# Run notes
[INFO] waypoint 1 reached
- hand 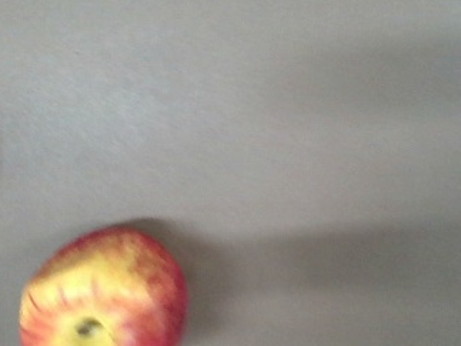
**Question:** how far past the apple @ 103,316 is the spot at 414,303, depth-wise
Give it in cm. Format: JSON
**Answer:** {"answer_cm": 4.4}

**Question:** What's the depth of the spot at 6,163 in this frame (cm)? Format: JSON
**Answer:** {"answer_cm": 28.0}

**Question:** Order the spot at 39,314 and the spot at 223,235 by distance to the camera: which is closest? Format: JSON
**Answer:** {"answer": "spot at 39,314"}

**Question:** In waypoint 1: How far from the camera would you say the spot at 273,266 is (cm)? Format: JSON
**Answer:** {"answer_cm": 27.3}

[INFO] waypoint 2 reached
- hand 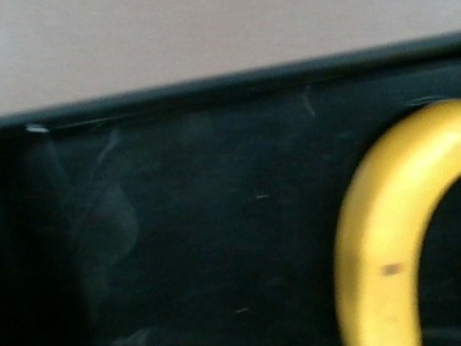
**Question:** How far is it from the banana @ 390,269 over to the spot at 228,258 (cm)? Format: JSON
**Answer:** {"answer_cm": 9.0}

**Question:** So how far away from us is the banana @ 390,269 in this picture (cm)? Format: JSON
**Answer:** {"answer_cm": 26.6}

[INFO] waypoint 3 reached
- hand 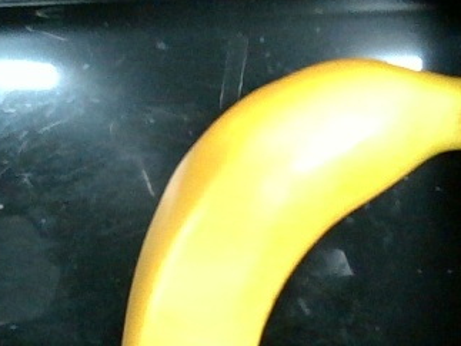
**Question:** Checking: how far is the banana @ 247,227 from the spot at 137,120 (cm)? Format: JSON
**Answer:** {"answer_cm": 5.6}

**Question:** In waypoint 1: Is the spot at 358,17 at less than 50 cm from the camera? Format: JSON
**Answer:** {"answer": true}

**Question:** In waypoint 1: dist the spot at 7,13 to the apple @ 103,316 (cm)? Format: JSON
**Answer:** {"answer_cm": 15.4}

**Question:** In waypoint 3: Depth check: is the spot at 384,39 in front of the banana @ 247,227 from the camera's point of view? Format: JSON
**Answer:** {"answer": false}

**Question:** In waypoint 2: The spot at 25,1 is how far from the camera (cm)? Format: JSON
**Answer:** {"answer_cm": 29.3}

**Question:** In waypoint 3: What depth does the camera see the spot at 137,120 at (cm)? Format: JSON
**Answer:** {"answer_cm": 16.0}

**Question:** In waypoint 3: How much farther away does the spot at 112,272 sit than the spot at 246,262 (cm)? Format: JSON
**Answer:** {"answer_cm": 4.1}

